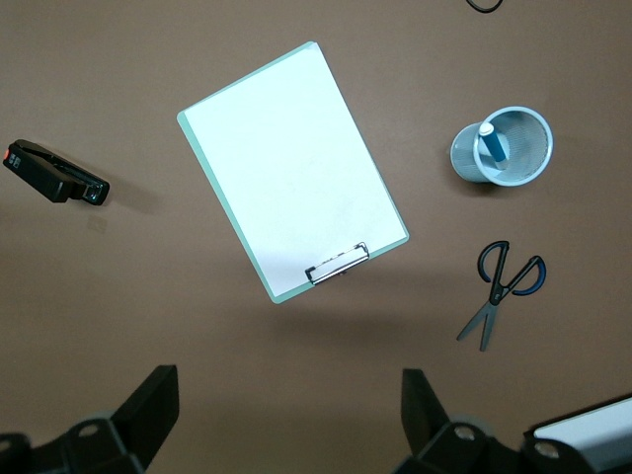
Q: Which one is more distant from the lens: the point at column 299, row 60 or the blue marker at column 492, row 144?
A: the point at column 299, row 60
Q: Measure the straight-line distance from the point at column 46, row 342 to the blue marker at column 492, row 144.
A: 27.6 in
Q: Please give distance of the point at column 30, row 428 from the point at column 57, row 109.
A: 19.8 in
